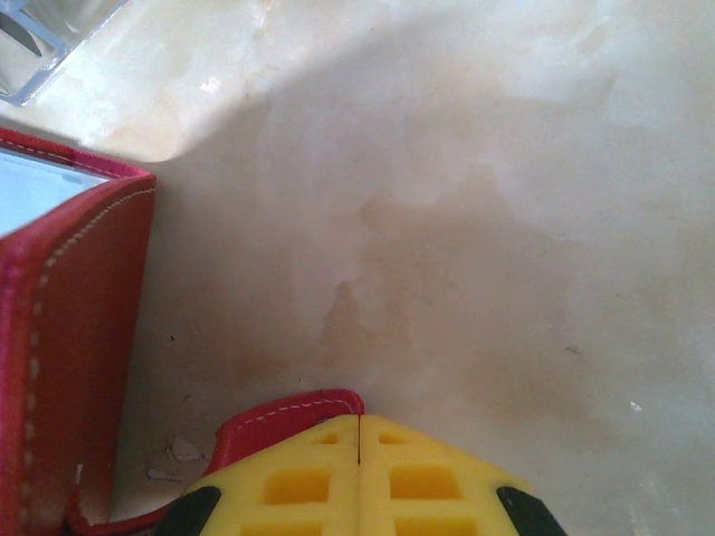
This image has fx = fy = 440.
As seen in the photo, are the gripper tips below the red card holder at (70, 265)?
Yes.
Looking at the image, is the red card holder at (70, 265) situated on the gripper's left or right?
Hmm, left.
